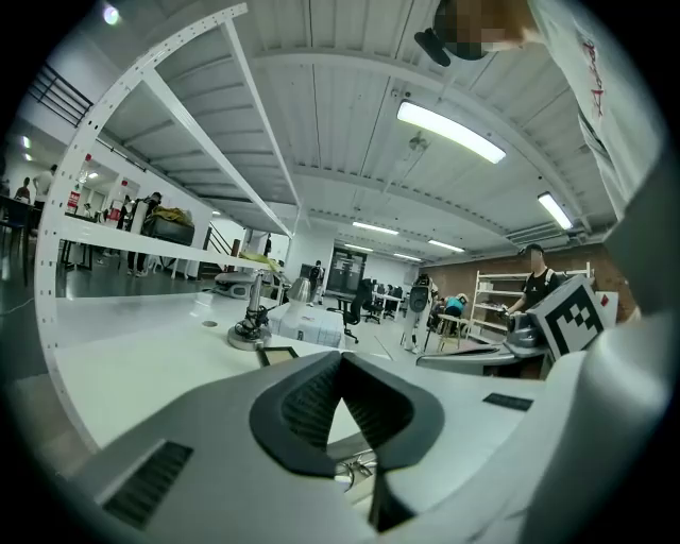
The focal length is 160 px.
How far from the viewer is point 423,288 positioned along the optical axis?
2216mm

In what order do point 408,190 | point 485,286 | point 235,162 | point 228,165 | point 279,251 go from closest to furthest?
point 228,165 < point 235,162 < point 408,190 < point 485,286 < point 279,251

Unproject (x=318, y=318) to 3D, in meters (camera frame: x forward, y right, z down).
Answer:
(1.354, -0.179, 0.426)

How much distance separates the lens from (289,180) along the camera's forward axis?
1.362m

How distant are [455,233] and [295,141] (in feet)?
14.297

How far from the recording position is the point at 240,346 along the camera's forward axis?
1.352 feet

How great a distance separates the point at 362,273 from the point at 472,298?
135.69 inches

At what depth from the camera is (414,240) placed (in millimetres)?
4278

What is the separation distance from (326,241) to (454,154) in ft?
13.721

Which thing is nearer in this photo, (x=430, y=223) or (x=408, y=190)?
(x=408, y=190)

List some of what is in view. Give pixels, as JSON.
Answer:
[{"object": "glasses", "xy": [356, 468]}]

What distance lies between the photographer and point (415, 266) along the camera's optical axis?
4.572m

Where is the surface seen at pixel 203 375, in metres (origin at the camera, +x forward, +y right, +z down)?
(0.251, -0.299, 0.235)

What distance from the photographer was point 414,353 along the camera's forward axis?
94.11 inches

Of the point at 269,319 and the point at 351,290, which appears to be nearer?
the point at 269,319

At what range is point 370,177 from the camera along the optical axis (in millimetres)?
2585

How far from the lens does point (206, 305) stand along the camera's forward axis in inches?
38.99

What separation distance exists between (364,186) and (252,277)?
2.281 metres
